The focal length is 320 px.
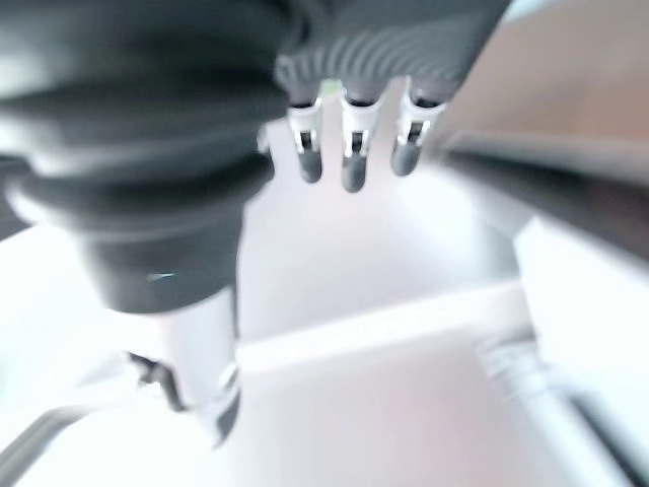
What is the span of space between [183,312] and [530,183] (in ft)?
0.592

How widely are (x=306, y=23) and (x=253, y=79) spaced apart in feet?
0.047

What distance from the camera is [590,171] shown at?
0.147m

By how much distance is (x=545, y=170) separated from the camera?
16.0 cm

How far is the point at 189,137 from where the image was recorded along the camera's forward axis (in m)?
0.063

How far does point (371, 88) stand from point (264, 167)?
0.157ft

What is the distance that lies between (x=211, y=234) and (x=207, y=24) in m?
0.075

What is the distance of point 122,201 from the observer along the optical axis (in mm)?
91

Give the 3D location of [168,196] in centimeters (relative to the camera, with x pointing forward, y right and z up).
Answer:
(9.4, -4.1, 1.8)

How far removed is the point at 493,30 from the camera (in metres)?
0.066

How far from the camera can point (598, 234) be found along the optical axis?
0.448 ft

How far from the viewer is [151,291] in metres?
0.129

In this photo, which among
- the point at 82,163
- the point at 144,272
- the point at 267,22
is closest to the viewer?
the point at 267,22

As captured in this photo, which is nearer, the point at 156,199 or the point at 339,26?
the point at 339,26

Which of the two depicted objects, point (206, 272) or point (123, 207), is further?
point (206, 272)

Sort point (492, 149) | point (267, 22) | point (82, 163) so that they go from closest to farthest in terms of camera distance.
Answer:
point (267, 22)
point (82, 163)
point (492, 149)

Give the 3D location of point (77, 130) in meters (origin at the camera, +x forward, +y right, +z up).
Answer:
(0.063, -0.045, 0.025)

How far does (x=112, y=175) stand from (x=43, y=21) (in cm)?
4.5

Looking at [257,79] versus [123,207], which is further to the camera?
[123,207]

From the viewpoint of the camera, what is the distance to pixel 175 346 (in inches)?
6.31

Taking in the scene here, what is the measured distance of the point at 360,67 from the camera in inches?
2.93

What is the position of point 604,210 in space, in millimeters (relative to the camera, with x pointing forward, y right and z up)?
(135, 125, 21)

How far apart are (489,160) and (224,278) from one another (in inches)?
6.27
